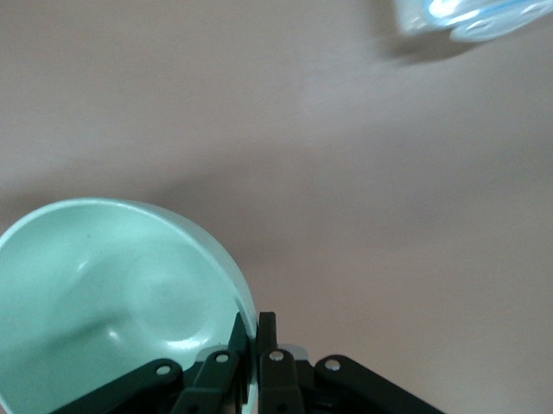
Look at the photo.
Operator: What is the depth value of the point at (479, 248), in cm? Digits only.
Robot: 37
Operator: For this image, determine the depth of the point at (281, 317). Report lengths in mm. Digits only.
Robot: 408
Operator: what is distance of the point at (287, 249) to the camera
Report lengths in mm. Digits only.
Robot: 384
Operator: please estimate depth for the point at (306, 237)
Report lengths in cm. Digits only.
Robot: 38
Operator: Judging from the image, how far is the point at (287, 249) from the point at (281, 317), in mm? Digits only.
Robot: 90
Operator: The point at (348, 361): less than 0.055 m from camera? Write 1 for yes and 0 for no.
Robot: 0
